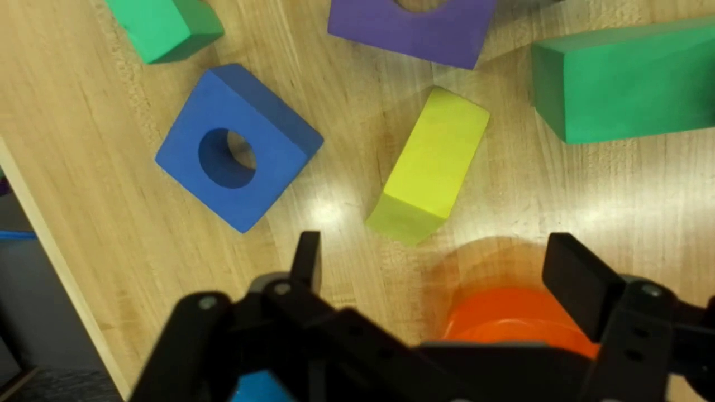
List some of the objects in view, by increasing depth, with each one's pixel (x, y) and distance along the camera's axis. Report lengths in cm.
green block: [615, 84]; 15.4 cm
purple arch block: [453, 33]; 19.6 cm
yellow block: [420, 194]; 22.0 cm
green block: [160, 30]; 23.0 cm
orange plastic cup: [500, 315]; 24.2 cm
blue block with hole: [195, 151]; 25.4 cm

